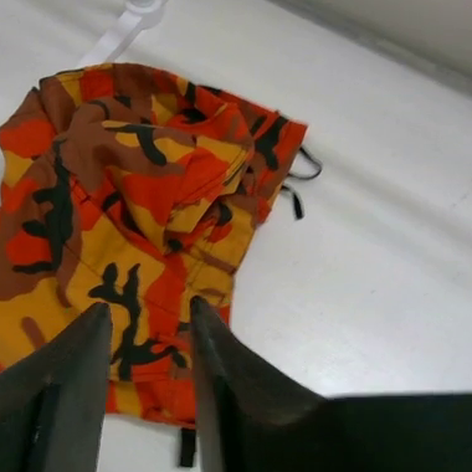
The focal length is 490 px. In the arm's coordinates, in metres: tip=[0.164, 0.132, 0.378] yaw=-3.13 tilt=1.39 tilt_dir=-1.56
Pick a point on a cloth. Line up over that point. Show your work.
Cloth: at (144, 175)
Spot straight below the gripper: (179, 455)
Offset right in the picture ≈ -0.025 m
Offset up in the picture ≈ 0.230 m
Picture right, in the arm's axes = (cos(yaw), sin(yaw)) = (cos(-3.13), sin(-3.13)) = (-1.000, -0.012)
Picture up, in the arm's axes = (-sin(yaw), cos(yaw)) = (0.012, -1.000)
Move = offset right * picture right + offset up * picture up = -0.025 * (-1.000, -0.012) + 0.230 * (0.012, -1.000) = (0.028, -0.230) m
Target = tip + move = (0.164, 0.132) + (0.028, -0.230) = (0.192, -0.098) m
Distance to move = sqrt(0.028^2 + (-0.230)^2) = 0.232 m
Lined up before the move (within 0.02 m)? 0.232 >= 0.02, so no
